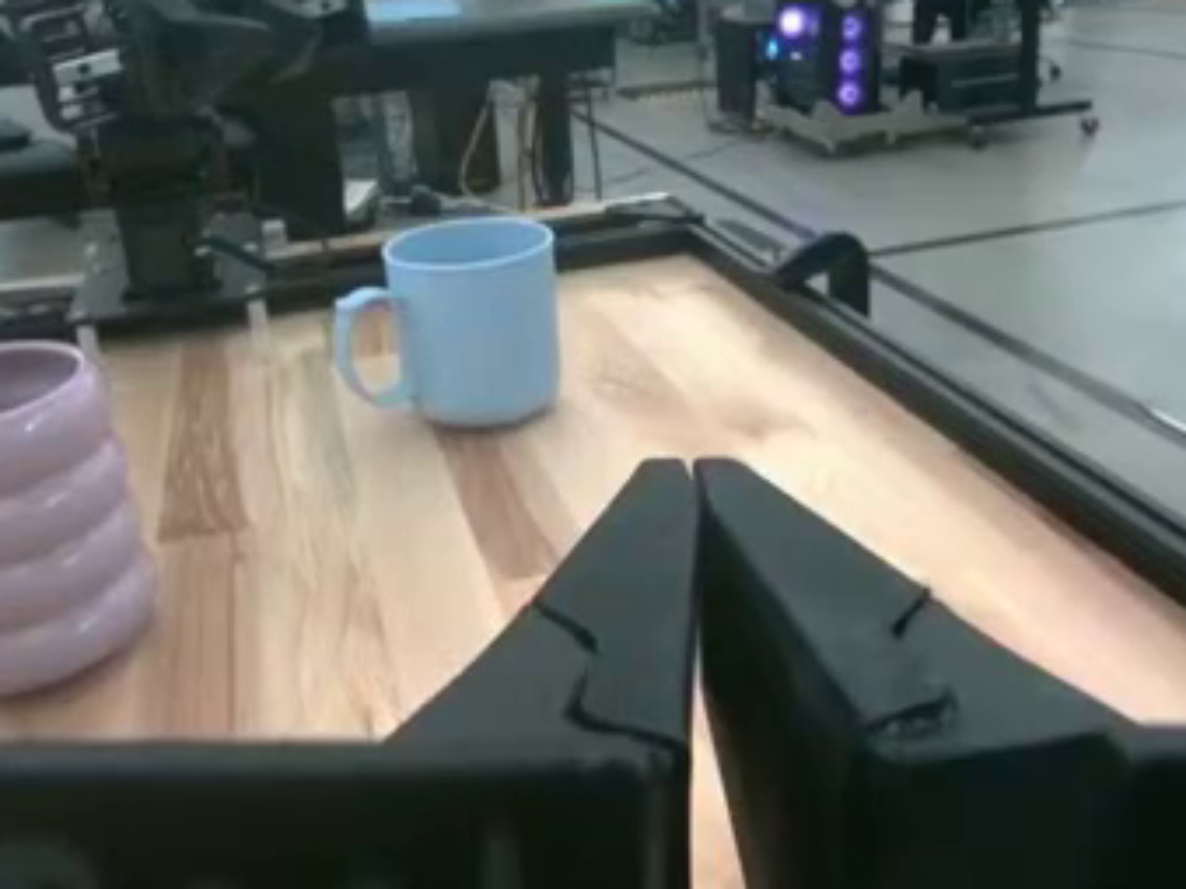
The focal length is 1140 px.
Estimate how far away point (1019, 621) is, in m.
0.40
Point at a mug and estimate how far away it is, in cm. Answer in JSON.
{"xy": [470, 295], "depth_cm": 54.4}
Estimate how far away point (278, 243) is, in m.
0.91
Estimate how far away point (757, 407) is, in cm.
58.6
